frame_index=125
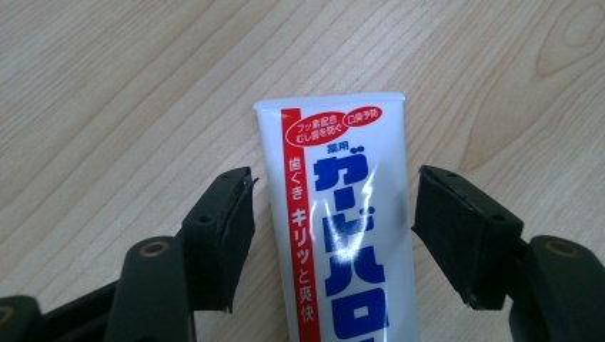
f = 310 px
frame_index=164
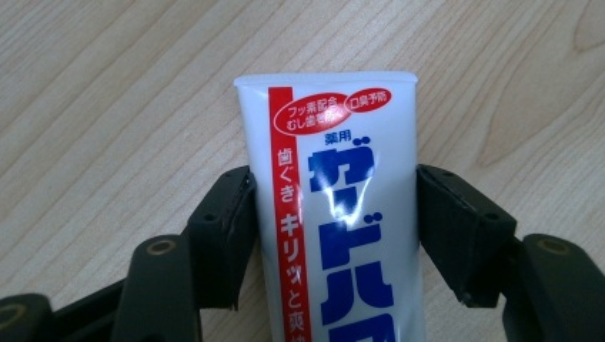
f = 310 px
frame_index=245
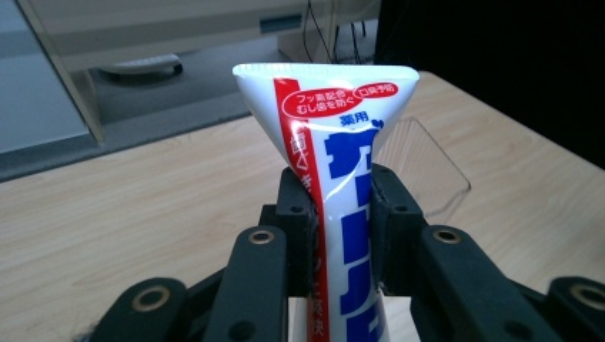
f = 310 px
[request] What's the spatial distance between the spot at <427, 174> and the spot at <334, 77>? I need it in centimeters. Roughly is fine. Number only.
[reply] 23
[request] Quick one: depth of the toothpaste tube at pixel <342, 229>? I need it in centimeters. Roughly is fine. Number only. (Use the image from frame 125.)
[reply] 11
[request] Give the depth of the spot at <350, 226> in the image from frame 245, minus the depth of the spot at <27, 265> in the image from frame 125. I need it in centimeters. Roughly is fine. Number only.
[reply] -4
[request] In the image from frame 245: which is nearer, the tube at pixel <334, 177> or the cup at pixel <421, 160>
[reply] tube
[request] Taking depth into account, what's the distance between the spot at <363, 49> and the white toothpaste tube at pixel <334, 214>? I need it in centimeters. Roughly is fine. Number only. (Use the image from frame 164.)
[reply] 6
